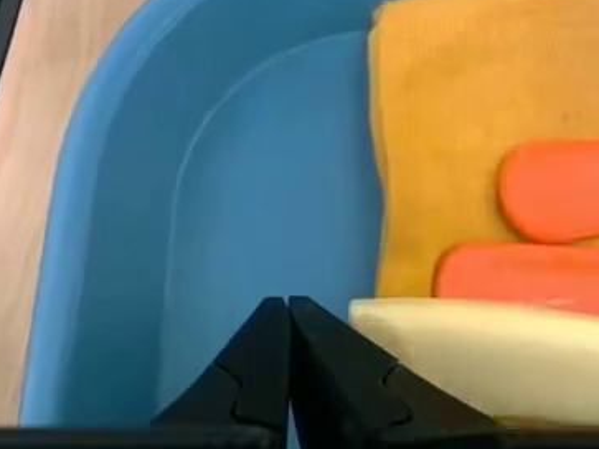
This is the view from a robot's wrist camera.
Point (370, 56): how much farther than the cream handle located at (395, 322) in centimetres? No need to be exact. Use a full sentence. Relative to the camera, point (370, 56) is deeper than the cream handle located at (395, 322) by 2 cm.
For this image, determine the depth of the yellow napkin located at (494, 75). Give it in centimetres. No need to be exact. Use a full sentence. Looking through the camera, the yellow napkin located at (494, 75) is about 12 cm away.
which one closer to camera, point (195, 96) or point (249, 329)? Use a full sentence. Between point (195, 96) and point (249, 329), the one more in the foreground is point (249, 329).
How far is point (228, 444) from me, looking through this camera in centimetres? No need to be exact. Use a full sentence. Point (228, 444) appears at a camera distance of 3 cm.
